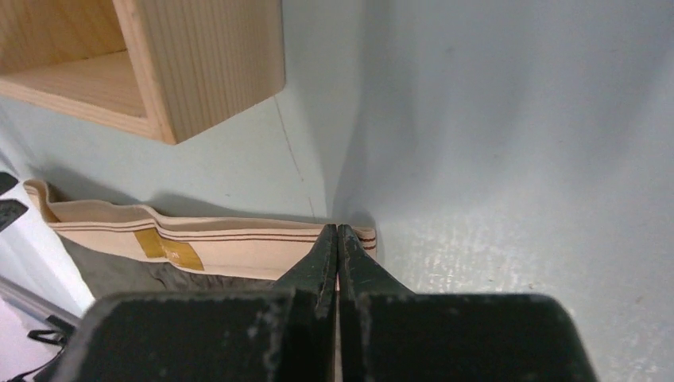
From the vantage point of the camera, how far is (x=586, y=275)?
0.12 metres

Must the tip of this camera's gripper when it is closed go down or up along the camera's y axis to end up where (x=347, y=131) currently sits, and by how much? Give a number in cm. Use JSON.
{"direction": "up", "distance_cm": 4.0}

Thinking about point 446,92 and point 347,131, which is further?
point 347,131

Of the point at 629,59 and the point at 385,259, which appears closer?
the point at 629,59

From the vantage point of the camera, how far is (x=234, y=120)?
14.9 cm

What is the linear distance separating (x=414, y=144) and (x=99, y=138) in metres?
0.19

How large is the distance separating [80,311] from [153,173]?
37.2cm

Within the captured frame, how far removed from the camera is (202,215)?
7.82 inches

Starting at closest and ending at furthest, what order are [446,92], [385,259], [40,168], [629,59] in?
[629,59], [446,92], [385,259], [40,168]

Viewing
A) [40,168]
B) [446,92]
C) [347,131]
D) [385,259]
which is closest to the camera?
[446,92]

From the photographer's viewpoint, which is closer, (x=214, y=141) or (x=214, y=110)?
(x=214, y=110)

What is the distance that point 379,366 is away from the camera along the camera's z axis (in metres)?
0.03

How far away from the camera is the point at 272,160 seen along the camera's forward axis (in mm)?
152

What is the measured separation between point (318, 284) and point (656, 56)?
0.316 ft

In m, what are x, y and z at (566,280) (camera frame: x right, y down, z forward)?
(0.080, 0.031, 0.119)

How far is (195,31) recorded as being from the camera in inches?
3.37

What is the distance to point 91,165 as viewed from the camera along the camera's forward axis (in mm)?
227

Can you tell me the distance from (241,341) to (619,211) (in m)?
0.12

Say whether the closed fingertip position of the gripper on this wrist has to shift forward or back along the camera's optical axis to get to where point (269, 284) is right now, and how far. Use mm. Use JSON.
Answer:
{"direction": "forward", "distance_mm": 52}

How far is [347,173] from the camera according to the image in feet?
0.45

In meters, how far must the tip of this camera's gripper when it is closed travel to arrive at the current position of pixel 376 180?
0.03

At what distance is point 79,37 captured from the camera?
0.13 m

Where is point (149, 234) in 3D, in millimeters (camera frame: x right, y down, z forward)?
(-126, 28, 225)

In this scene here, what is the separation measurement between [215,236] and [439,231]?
0.12 meters

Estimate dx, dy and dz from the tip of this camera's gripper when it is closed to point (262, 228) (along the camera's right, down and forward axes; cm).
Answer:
(-3.9, 0.1, 2.5)

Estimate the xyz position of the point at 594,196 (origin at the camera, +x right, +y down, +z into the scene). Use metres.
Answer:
(0.076, 0.001, 0.101)

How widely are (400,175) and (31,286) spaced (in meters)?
0.61
